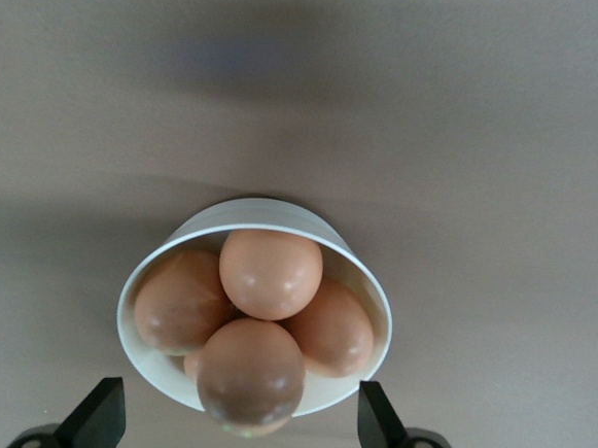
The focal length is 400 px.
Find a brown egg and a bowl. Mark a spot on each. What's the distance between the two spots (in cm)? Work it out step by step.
Brown egg: at (272, 270), depth ≈ 15.2 cm
Bowl: at (205, 231), depth ≈ 14.7 cm
Gap across the image ≈ 2.9 cm
Depth gap = 15.2 - 14.7 = 0.5 cm
Straight-line distance = √(gap across the image² + depth gap²) = √(2.9² + 0.5²) = 2.9 cm
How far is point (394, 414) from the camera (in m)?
0.12
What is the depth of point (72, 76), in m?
0.16
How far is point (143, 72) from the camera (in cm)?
16.0
